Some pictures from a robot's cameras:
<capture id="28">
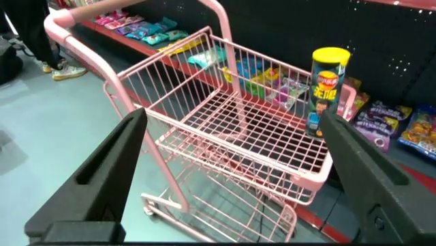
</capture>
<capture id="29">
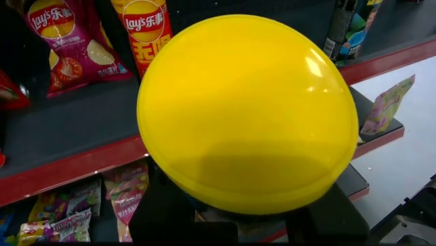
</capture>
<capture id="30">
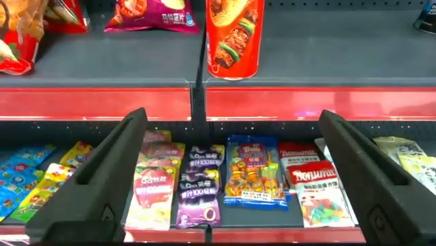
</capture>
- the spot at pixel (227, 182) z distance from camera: 2 ft
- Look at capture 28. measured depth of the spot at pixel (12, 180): 4 ft
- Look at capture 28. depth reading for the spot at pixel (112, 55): 7 ft
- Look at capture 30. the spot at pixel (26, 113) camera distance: 1 ft
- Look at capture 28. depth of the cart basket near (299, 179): 1 ft
